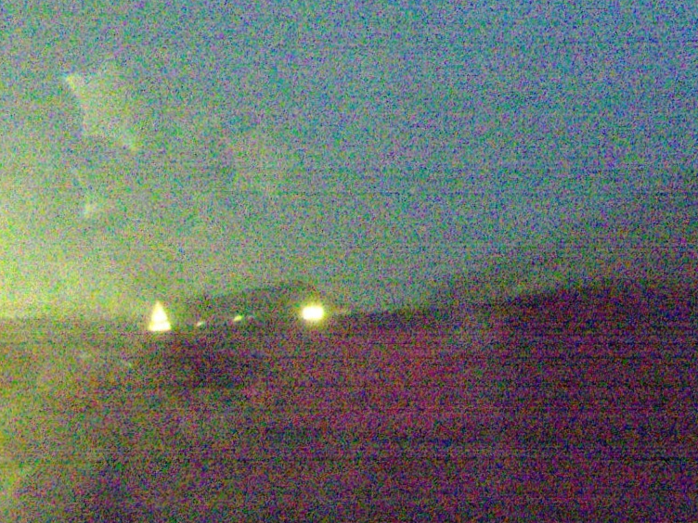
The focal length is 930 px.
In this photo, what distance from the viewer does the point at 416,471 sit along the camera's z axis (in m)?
8.16

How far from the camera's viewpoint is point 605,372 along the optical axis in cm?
783

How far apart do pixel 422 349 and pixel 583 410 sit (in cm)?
223

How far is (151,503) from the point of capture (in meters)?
11.4

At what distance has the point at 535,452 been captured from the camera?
27.4ft

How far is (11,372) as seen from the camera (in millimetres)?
19540

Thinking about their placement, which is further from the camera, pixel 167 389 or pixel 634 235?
pixel 167 389

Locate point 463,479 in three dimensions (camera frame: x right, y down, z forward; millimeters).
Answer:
(961, 1790, 7695)

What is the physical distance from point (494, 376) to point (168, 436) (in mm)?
4795

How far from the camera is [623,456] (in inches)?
299

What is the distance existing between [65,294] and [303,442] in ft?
36.5

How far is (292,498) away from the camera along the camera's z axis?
10.9m

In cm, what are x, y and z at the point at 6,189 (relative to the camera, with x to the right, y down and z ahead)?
(-677, -134, 2083)

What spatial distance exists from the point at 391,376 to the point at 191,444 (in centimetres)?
291

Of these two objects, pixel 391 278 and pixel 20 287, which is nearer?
pixel 391 278

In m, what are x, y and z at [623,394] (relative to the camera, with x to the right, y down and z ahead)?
(2.35, 1.10, 7.66)

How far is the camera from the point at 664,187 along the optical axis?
31.8 ft

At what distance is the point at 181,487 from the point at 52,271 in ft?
33.1

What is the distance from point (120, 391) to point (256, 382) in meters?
4.10

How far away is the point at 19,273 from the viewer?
20.8 metres

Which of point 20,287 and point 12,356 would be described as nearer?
point 12,356

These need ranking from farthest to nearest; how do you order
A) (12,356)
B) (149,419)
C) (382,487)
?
(12,356) → (149,419) → (382,487)

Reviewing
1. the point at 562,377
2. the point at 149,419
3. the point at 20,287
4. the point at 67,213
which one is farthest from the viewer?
the point at 20,287
